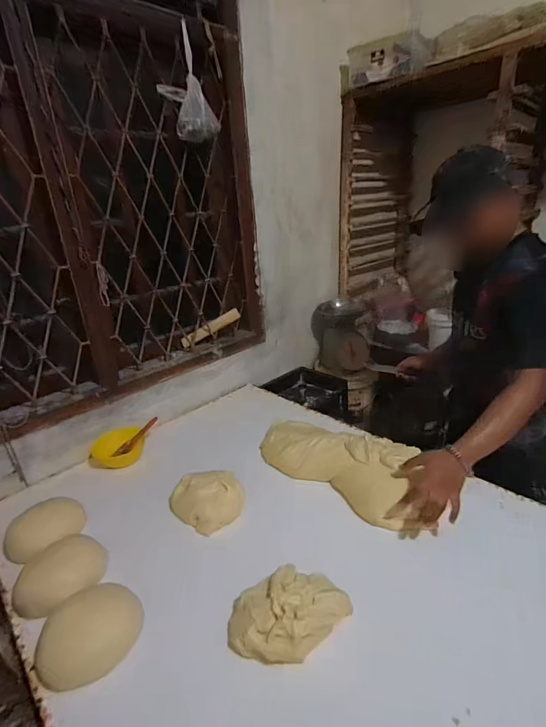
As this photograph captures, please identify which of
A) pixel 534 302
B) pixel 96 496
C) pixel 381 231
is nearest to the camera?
pixel 534 302

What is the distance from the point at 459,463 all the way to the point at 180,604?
2.086 ft

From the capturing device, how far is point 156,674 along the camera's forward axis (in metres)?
0.679

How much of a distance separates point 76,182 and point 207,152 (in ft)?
1.477

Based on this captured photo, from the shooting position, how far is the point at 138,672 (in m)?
0.667

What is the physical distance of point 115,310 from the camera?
121.4 centimetres

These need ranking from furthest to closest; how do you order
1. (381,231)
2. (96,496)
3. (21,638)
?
(381,231)
(96,496)
(21,638)

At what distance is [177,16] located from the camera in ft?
3.622

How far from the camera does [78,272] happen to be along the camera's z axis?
3.589 ft

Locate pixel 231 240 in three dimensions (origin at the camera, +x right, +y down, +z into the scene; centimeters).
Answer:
(-15.8, -46.9, 143.9)

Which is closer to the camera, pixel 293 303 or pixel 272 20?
pixel 272 20

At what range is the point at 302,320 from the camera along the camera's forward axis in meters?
1.816

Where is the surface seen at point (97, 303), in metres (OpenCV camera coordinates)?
(-0.543, -0.185, 1.169)

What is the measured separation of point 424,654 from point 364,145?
73.08 inches

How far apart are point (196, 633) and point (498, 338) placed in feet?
3.280

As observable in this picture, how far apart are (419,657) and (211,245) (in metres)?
1.319

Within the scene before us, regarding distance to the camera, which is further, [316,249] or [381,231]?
[381,231]

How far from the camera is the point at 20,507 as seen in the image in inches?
37.69

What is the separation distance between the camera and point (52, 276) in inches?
42.20

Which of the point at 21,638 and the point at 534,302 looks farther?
the point at 534,302

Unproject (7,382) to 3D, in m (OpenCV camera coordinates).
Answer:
(-0.742, 0.053, 1.053)

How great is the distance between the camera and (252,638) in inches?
24.64

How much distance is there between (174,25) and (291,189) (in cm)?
62.4
